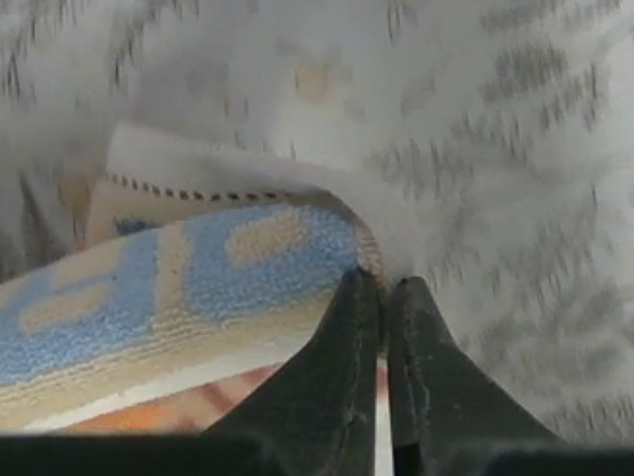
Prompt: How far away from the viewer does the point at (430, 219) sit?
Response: About 24.5 centimetres

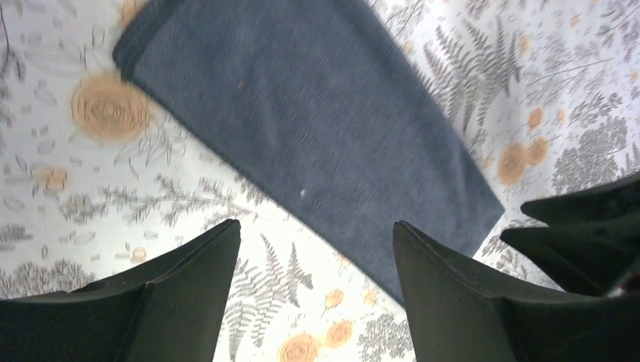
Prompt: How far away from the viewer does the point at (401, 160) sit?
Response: About 28.3 centimetres

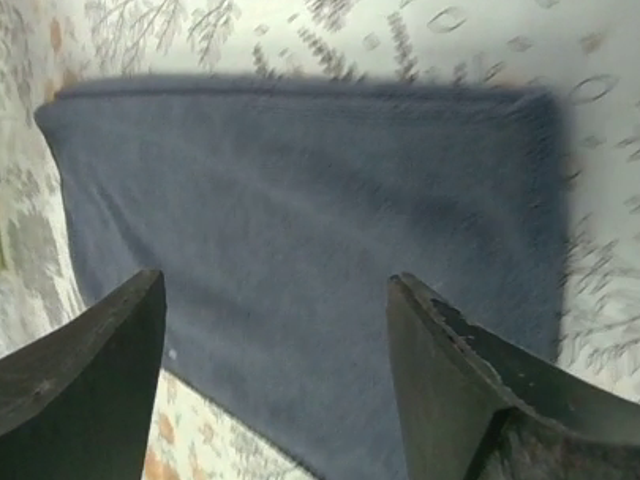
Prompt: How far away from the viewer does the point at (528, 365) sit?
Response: About 9.4 centimetres

